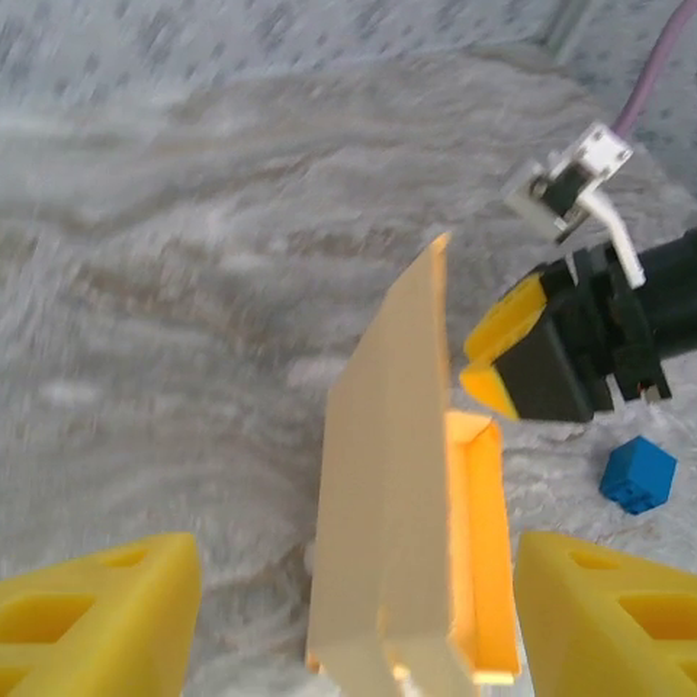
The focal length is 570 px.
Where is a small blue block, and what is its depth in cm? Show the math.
Position in the image: (636, 482)
Edges: (621, 504), (657, 448)
Apparent size = √((657 − 621)² + (504 − 448)²) = 67 px
Real size ≈ 4.7 cm
Distance = focal length × real size ÷ apparent size = 570 × 4.7 ÷ 67 = 40.0 cm
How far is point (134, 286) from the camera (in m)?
0.396
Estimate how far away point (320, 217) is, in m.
0.476
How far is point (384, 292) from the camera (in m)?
0.452
